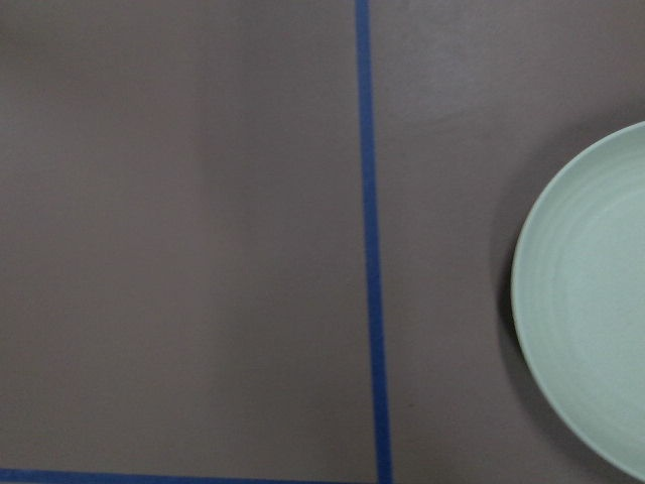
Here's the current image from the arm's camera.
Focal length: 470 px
How far apart are the spot at (568, 77) and the spot at (323, 224) in real space, point to point? (in cm) Return JSON.
=> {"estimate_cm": 19.4}
From where this photo was taken, how far away is the spot at (323, 224)? (in cm) Return JSON.
=> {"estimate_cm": 32.9}
What's the range from the camera to the spot at (568, 77)? (in cm) Return JSON.
=> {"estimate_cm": 31.3}
How far is the spot at (587, 62) from me, looking through this camera? (in cm) Return JSON.
=> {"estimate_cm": 31.2}
Depth reading at the spot at (481, 419)? (in cm) Return JSON.
=> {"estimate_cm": 30.3}
